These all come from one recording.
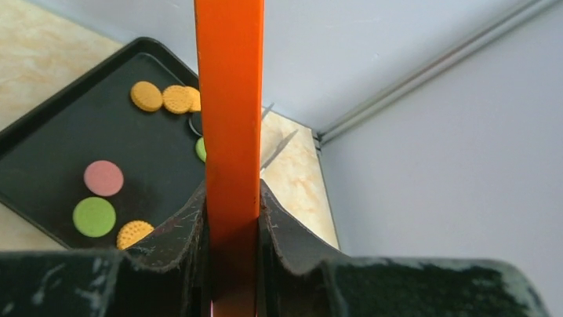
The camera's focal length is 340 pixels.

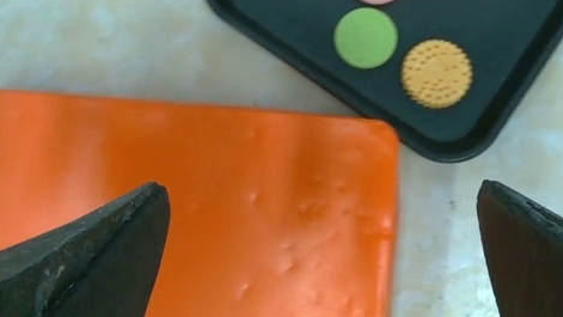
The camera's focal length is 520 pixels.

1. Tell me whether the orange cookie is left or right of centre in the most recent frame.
right
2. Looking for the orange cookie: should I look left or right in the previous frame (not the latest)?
left
